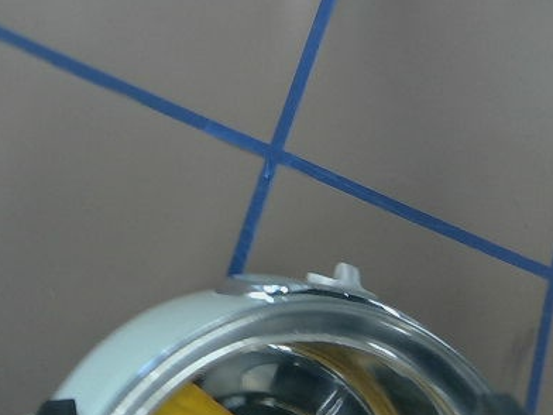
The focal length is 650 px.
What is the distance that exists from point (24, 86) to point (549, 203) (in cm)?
39.8

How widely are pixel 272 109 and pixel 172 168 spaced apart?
0.275 ft

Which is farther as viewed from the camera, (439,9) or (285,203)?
(439,9)

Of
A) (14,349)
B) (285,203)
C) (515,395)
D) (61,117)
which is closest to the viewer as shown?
(14,349)

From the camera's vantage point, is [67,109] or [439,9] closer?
[67,109]

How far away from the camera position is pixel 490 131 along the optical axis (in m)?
0.515

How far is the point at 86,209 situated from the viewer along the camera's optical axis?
0.394 m

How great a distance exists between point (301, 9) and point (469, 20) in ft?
0.475

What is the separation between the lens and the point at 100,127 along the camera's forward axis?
0.404m

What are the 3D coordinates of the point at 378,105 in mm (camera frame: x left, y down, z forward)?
(-74, -75, 481)

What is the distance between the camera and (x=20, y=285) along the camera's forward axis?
14.71 inches

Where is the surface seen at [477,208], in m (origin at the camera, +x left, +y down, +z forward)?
(-0.149, 0.000, 0.501)

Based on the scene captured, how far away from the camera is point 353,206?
1.518 ft

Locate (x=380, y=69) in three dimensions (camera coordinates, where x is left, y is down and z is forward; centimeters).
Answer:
(-7.6, -10.2, 48.6)

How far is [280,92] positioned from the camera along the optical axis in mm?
453

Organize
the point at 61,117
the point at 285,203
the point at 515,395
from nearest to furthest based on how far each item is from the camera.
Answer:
1. the point at 61,117
2. the point at 285,203
3. the point at 515,395

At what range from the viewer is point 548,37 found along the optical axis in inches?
21.69

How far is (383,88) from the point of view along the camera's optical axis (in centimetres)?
48.5

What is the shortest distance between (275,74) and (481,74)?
0.571 ft

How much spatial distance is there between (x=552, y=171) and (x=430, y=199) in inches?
4.56

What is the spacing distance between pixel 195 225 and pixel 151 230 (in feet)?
0.094

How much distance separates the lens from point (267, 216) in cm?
43.7

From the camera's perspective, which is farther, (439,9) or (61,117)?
(439,9)
